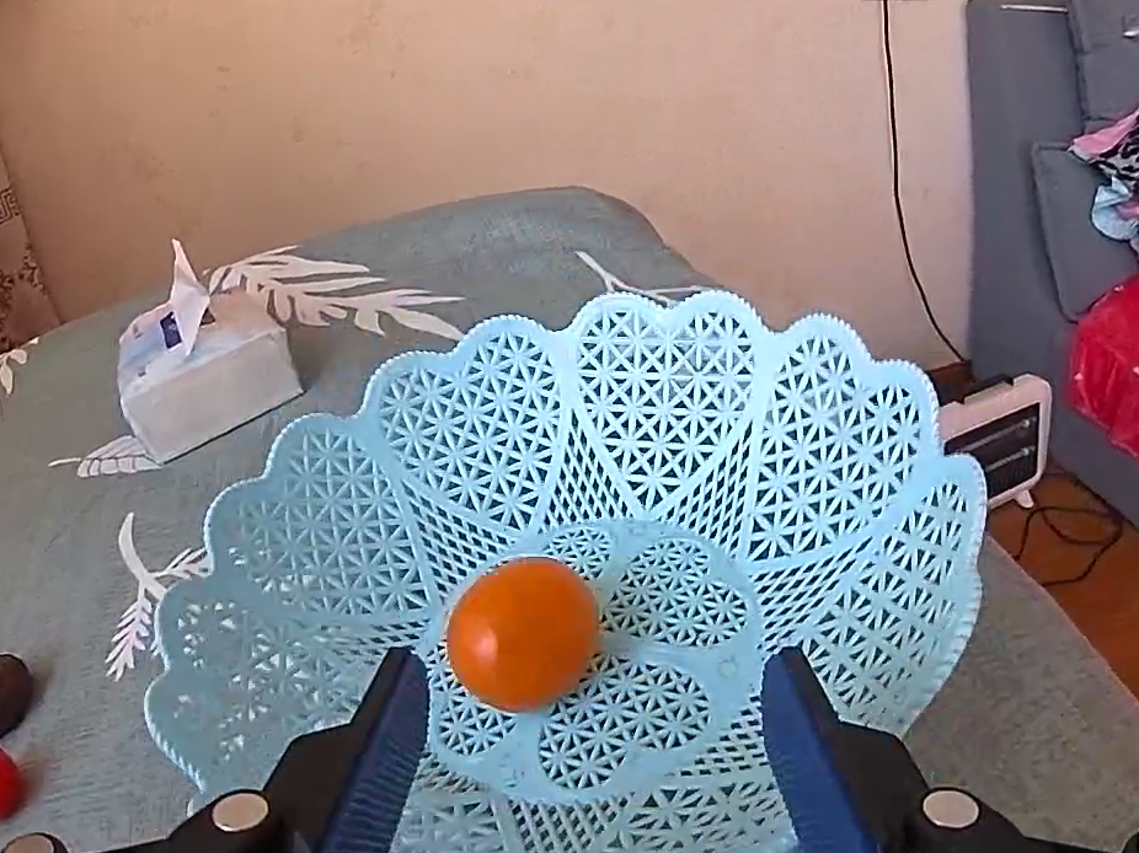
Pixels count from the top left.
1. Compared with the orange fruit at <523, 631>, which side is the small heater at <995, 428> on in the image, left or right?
right
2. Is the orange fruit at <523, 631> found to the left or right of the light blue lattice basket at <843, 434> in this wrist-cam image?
left
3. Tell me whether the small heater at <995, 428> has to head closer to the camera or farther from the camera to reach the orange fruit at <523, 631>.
closer
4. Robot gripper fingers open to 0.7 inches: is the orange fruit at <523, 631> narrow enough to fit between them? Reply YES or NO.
NO
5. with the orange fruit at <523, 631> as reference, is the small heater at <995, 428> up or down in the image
up
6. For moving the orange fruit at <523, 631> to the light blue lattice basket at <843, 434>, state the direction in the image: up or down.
up
